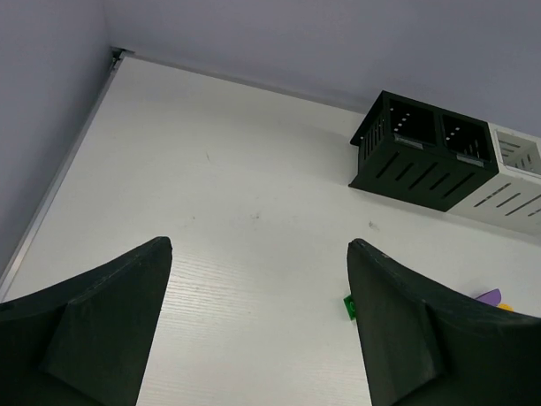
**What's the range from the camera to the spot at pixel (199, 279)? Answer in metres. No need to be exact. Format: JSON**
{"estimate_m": 0.47}

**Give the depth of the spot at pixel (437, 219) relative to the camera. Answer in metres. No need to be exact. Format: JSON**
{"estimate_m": 0.60}

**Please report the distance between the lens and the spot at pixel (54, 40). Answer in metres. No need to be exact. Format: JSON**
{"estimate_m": 0.48}

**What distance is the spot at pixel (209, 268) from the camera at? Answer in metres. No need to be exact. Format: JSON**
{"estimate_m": 0.48}

